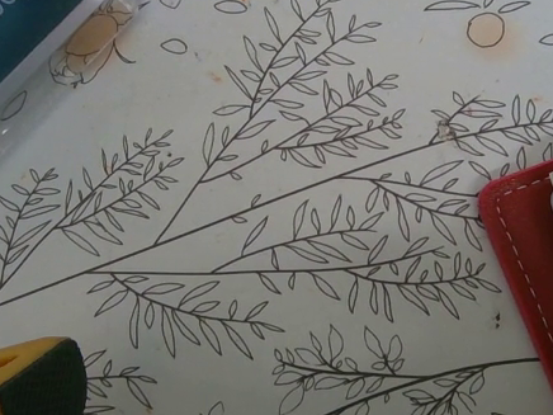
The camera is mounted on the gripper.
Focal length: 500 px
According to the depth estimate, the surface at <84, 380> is 10 cm from the camera.
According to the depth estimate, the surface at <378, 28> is 11 cm from the camera.
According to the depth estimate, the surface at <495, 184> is 10 cm from the camera.
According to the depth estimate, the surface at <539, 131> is 10 cm from the camera.
